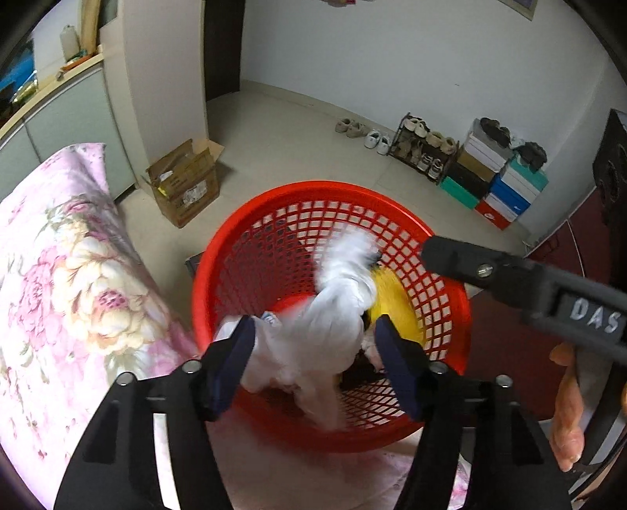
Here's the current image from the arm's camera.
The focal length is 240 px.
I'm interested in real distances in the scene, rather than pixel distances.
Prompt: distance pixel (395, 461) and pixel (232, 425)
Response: The distance from pixel (395, 461) to pixel (232, 425) is 5 inches.

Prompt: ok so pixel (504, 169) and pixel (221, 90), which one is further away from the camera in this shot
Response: Out of pixel (504, 169) and pixel (221, 90), the one further from the camera is pixel (221, 90).

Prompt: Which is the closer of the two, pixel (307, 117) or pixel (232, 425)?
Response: Comparing pixel (307, 117) with pixel (232, 425), the nearer to the camera is pixel (232, 425).

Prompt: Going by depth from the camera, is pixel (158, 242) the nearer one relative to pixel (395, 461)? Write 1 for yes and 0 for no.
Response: 0

